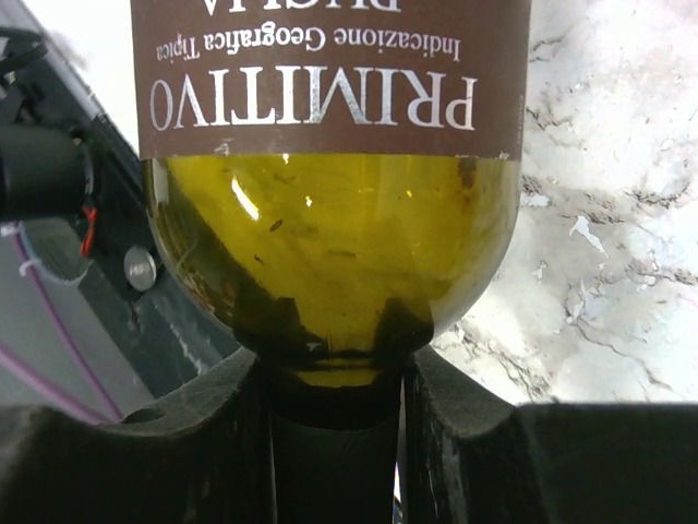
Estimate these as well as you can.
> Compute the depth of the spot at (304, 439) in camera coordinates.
10.3 cm
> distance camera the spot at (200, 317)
31.9 cm
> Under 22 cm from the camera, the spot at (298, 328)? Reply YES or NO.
YES
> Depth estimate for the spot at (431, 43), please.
7.6 cm
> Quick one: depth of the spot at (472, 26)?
7.9 cm
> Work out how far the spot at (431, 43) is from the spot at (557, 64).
14.4 cm
